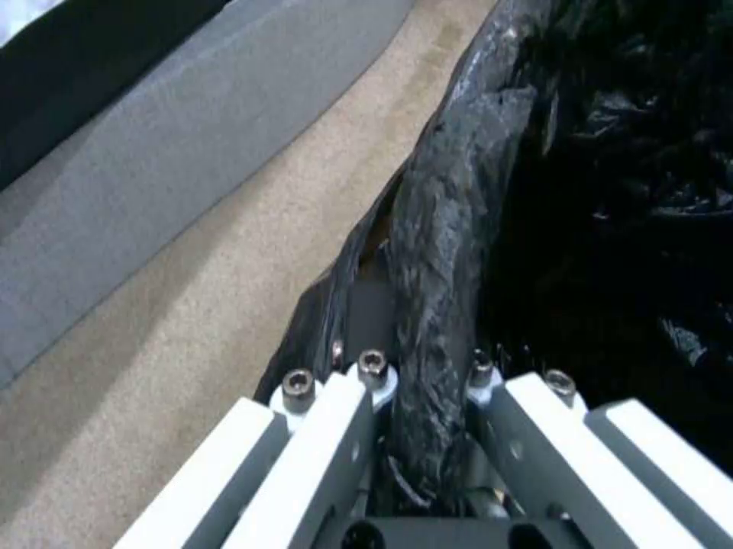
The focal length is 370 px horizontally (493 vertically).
The camera is separated from pixel (53, 27) by 11.4 inches.
Checking pixel (24, 75) against pixel (38, 196), the farther from the camera turns out to be pixel (38, 196).
Looking through the camera, pixel (379, 100) is about 27.5 inches away.
The camera depth at pixel (144, 378) is 17.4 inches.
Looking through the camera, pixel (152, 31) is about 15.1 inches away.
